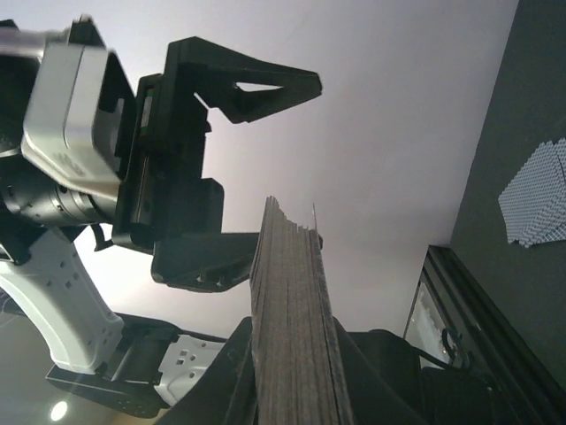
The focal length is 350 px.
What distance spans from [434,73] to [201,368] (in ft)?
1.696

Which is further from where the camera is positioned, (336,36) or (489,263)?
(336,36)

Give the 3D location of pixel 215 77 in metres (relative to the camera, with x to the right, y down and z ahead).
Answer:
(-0.037, -0.078, 0.198)

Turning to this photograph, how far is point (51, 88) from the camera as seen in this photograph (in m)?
0.121

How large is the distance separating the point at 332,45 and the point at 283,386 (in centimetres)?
55.4

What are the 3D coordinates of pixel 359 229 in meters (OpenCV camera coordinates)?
(0.145, 0.029, 0.626)

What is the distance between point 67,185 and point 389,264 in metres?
0.581

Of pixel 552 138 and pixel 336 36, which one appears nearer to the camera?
pixel 552 138

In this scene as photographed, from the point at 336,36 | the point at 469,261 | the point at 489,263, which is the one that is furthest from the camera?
the point at 336,36

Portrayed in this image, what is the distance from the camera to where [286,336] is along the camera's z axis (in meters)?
0.077

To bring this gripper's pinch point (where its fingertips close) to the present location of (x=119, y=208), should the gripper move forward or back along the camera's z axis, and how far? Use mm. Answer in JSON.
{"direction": "forward", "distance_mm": 83}

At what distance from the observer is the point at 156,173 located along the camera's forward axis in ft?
0.620

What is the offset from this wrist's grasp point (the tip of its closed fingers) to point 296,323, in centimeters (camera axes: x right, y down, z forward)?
(0.1, -0.8, -1.5)

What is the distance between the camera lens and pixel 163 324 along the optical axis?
1.404 ft

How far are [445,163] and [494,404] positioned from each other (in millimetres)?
368

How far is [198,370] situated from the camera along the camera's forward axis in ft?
1.228

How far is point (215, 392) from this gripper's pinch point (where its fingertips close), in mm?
42

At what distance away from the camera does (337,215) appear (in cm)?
62.3

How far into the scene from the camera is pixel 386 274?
0.649m

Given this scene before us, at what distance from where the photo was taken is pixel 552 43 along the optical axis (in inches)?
13.25

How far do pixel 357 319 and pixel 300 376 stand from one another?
0.675m

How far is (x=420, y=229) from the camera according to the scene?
23.89 inches

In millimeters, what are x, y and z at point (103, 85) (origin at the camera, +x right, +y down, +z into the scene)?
(-65, -47, 126)

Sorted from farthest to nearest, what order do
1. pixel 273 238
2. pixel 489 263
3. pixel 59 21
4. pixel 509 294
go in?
1. pixel 59 21
2. pixel 489 263
3. pixel 509 294
4. pixel 273 238

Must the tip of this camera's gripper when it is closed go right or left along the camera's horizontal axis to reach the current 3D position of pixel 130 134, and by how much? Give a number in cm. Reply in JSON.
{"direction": "left", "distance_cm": 7.4}

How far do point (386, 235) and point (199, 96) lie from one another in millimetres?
485

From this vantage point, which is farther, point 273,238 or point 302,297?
point 273,238
